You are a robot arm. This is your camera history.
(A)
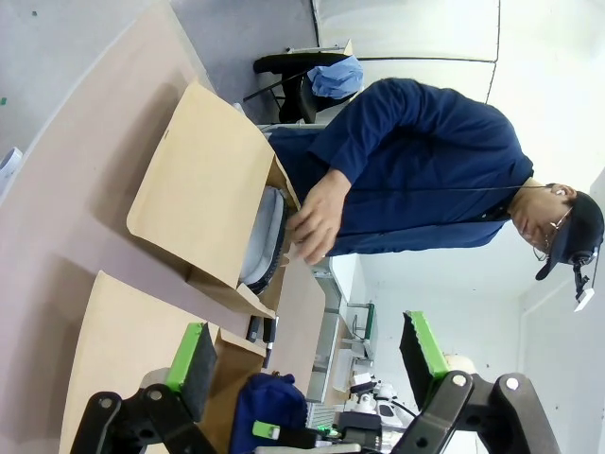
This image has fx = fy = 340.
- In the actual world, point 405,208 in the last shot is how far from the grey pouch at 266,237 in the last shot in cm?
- 34 centimetres
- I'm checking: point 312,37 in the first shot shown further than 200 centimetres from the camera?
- Yes
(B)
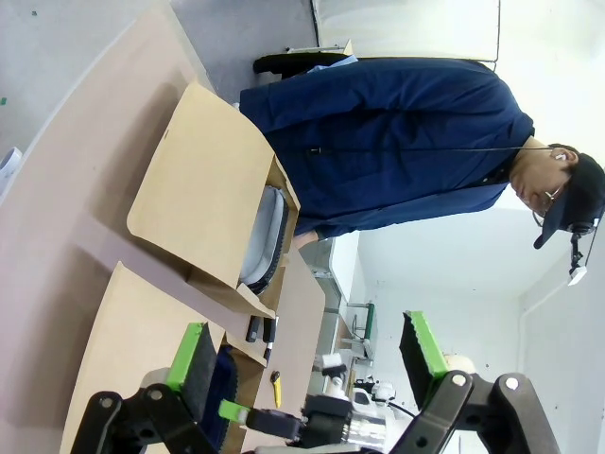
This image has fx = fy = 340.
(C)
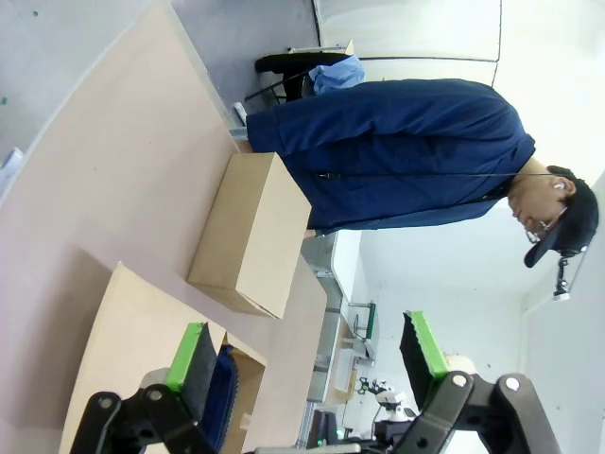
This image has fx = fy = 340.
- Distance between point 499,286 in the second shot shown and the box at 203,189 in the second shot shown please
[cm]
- 421 centimetres
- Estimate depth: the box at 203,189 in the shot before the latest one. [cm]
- 42 centimetres
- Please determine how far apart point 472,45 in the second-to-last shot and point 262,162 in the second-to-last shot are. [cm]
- 339 centimetres
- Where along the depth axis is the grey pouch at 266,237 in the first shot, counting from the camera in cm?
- 58 centimetres
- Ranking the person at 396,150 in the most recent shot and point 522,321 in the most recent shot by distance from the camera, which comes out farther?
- Point 522,321 in the most recent shot
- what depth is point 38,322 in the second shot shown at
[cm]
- 26 centimetres
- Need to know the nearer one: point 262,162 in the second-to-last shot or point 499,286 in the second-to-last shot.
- Point 262,162 in the second-to-last shot
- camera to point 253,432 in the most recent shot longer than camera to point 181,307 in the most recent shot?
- Yes
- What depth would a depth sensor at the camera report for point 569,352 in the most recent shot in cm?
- 260 centimetres
